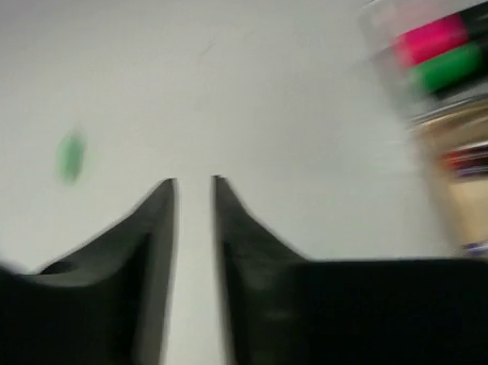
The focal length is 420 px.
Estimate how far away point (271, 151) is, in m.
0.333
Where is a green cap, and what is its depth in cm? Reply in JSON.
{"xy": [435, 73], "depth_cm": 26.7}
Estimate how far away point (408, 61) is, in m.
0.284
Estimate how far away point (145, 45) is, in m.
0.424
